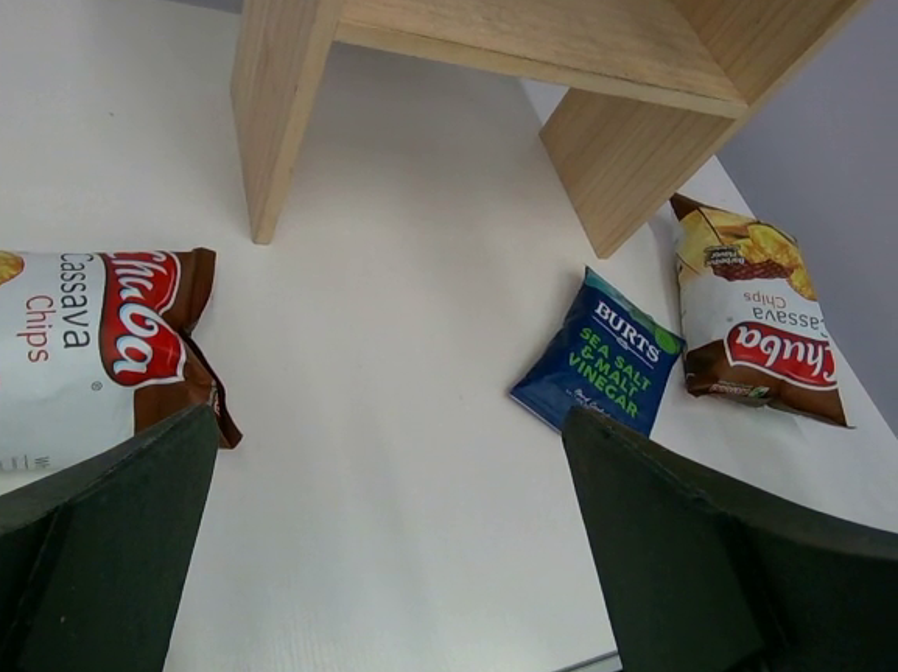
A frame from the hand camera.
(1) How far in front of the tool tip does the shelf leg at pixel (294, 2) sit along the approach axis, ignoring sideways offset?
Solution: 34.1 cm.
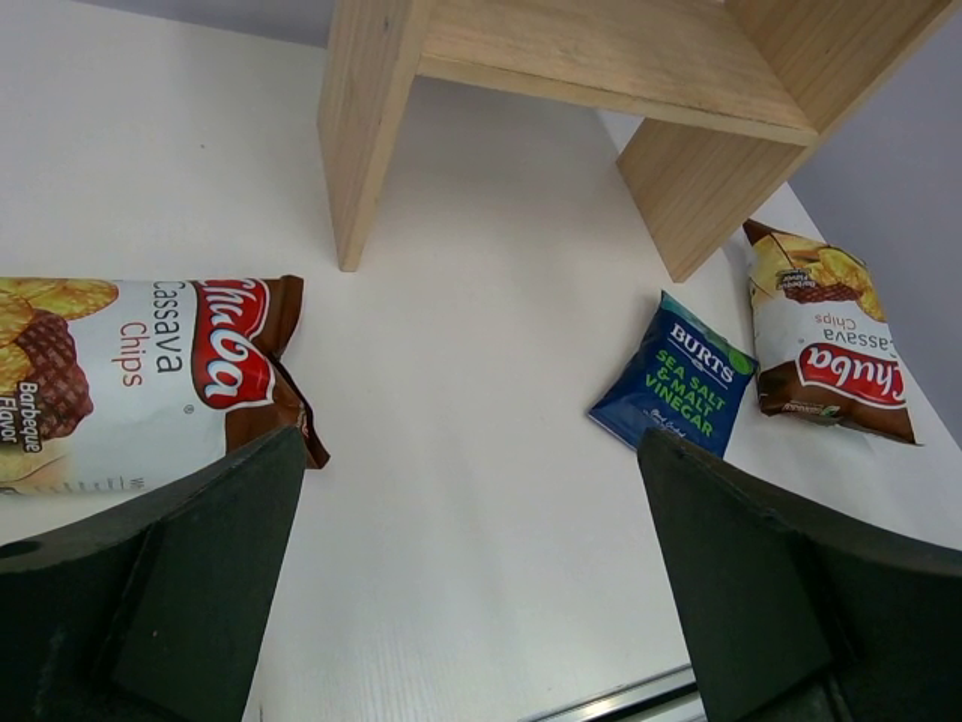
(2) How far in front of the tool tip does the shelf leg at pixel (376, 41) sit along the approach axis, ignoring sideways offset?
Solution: 34.6 cm.
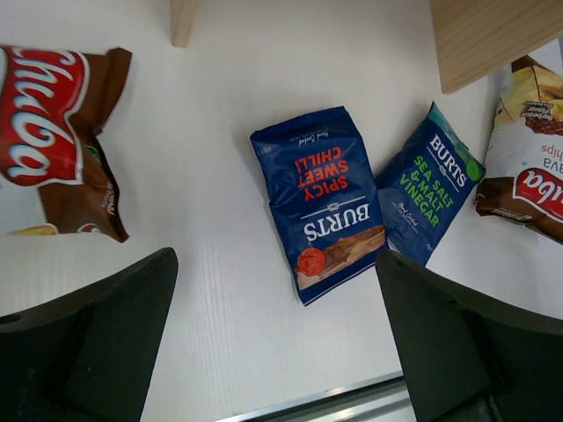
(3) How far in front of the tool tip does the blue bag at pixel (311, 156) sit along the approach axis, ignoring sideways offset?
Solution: 19.8 cm.
